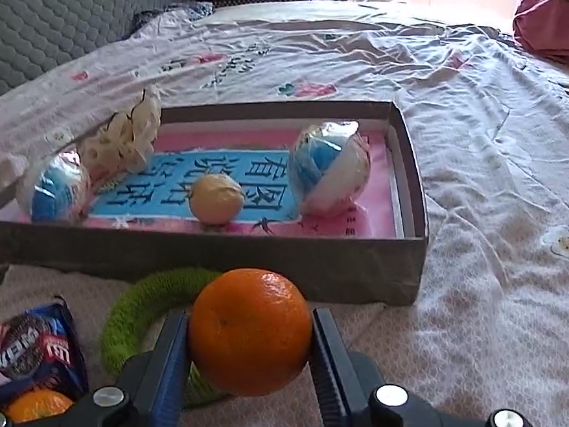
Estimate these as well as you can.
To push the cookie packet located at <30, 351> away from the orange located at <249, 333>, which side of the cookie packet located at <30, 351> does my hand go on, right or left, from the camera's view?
right
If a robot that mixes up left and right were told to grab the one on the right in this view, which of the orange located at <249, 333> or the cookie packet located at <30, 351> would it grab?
the cookie packet
